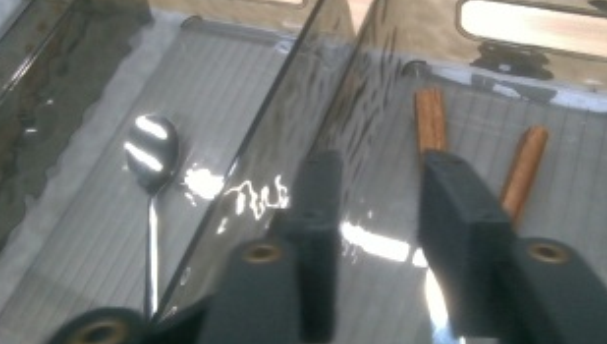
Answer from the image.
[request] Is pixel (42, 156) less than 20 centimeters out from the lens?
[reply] no
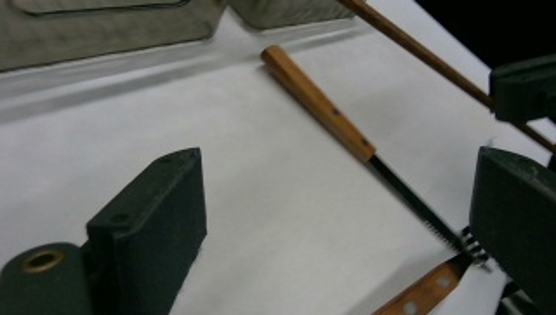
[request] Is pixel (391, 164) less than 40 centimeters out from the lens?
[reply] yes
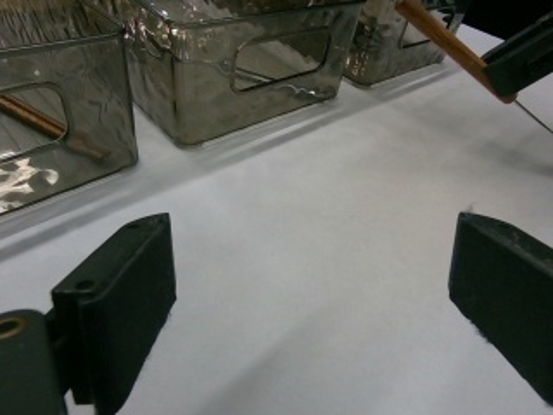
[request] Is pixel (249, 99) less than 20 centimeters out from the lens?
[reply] no
